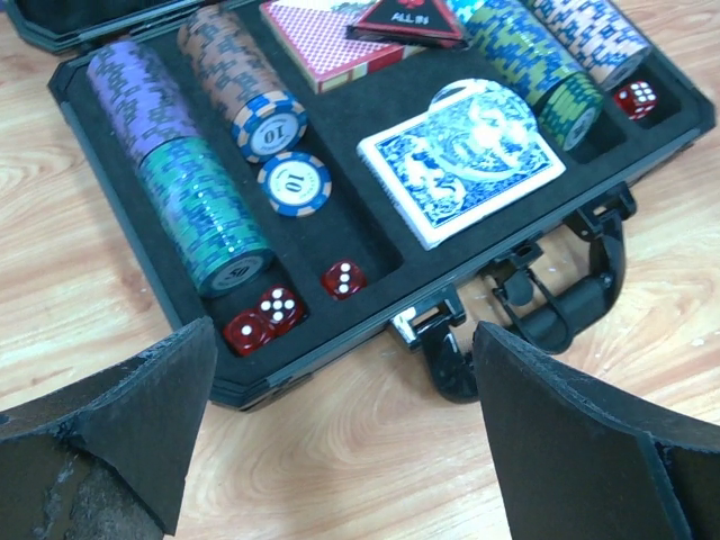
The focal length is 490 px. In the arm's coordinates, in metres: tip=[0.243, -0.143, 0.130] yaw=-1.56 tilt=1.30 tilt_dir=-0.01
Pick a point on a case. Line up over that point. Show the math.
Case: pixel (411, 303)
Where the gripper would land: (328, 397)
Offset right in the picture: about 0.035 m
Offset up in the picture: about 0.036 m
Picture right, in the arm's axes = (cos(yaw), sin(yaw)) = (cos(-1.56), sin(-1.56)) = (0.011, -1.000)
Picture up, in the arm's axes = (-sin(yaw), cos(yaw)) = (1.000, 0.011)
Move = offset right * picture right + offset up * picture up = 0.035 * (0.011, -1.000) + 0.036 * (1.000, 0.011) = (0.036, -0.035) m
New position = tip + move = (0.243, -0.143) + (0.036, -0.035) = (0.279, -0.178) m
Length of the move = sqrt(0.036^2 + (-0.035)^2) = 0.050 m
Lined up before moving (within 0.02 m)? 0.050 >= 0.02, so no
